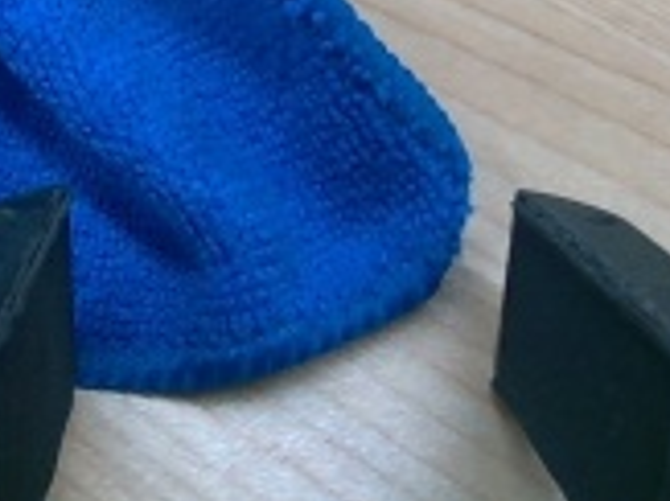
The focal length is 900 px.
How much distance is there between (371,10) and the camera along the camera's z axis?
0.13 metres

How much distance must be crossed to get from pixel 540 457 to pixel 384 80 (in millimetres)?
45

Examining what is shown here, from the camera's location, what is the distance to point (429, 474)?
107mm

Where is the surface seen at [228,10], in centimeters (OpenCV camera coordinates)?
(-1.3, -2.9, 10.4)

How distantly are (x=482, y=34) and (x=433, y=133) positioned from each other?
0.04 meters

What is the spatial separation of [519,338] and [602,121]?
4.7 cm

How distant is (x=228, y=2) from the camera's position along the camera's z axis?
0.10m

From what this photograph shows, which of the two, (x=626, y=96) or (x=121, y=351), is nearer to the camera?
(x=121, y=351)

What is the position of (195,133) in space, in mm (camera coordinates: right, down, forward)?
(-16, -13, 99)

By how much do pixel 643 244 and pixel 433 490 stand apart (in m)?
0.04

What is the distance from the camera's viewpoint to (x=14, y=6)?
0.12 m

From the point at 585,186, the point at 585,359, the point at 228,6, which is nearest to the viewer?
the point at 585,359

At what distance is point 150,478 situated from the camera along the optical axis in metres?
0.10

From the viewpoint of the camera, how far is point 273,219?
97 millimetres

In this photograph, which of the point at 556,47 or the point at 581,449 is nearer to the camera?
the point at 581,449

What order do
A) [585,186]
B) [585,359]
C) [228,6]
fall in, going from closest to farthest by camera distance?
[585,359] → [228,6] → [585,186]

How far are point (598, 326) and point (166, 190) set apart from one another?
0.148 feet

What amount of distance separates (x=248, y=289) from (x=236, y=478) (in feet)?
0.08

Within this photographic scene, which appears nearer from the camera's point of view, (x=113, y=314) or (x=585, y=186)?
(x=113, y=314)

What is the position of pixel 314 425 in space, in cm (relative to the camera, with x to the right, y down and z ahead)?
(-0.3, 2.1, 10.8)

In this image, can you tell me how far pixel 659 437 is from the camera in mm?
73

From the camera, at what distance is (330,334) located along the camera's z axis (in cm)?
10.0

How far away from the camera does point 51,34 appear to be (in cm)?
11.5
